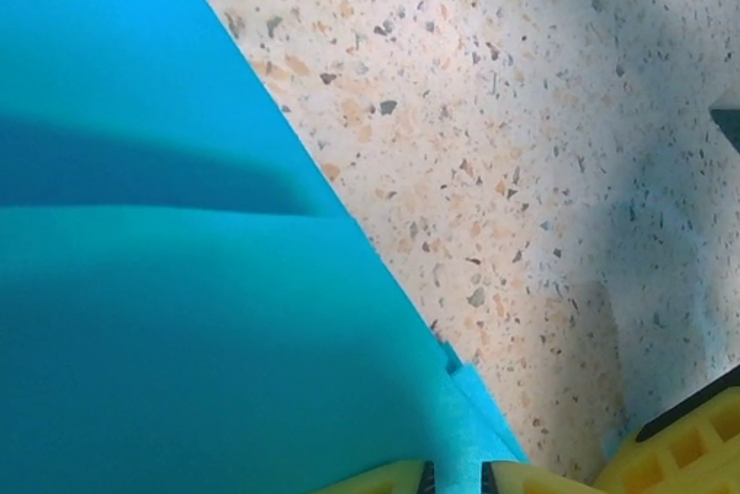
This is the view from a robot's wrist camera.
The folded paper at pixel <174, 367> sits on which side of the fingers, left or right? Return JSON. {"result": "left"}
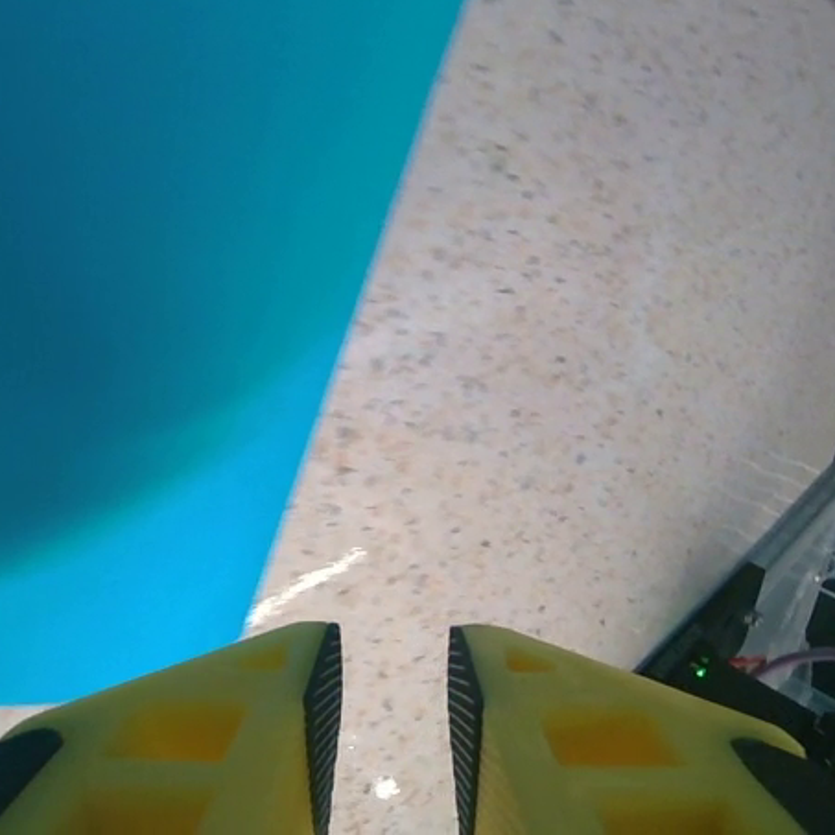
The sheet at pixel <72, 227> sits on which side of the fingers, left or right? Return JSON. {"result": "left"}
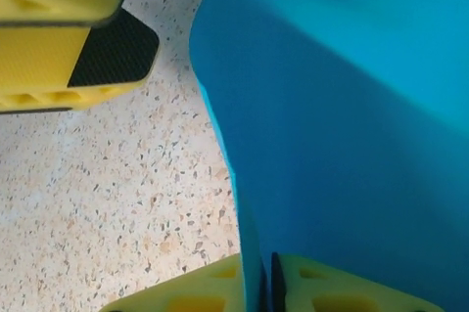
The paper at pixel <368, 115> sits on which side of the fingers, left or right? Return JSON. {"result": "right"}
